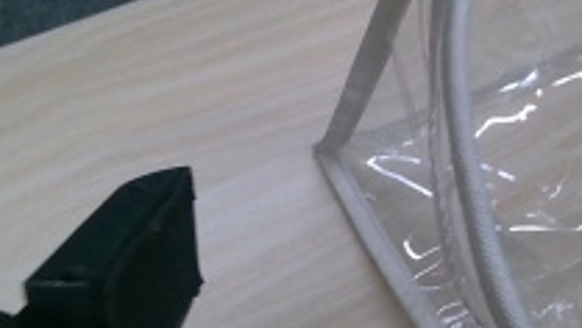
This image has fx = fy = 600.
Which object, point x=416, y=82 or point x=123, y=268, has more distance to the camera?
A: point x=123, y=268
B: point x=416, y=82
B
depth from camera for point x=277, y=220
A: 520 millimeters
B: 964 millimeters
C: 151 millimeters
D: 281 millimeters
D
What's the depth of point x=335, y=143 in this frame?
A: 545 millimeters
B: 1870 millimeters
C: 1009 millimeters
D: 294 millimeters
D
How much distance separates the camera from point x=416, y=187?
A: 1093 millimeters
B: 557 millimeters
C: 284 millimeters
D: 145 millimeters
C
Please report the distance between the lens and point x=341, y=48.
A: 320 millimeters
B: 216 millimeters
A
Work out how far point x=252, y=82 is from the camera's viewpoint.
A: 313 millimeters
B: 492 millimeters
A
